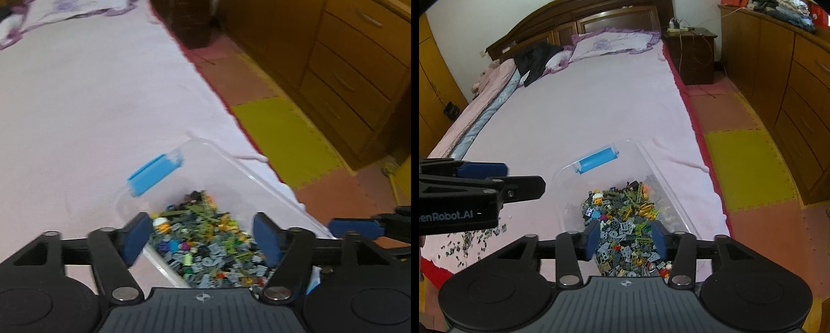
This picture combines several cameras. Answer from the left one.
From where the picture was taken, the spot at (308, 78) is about 1273 mm away.
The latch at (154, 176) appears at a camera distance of 399 mm.
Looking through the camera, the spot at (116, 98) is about 683 mm away.
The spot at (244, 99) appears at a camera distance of 1468 mm.
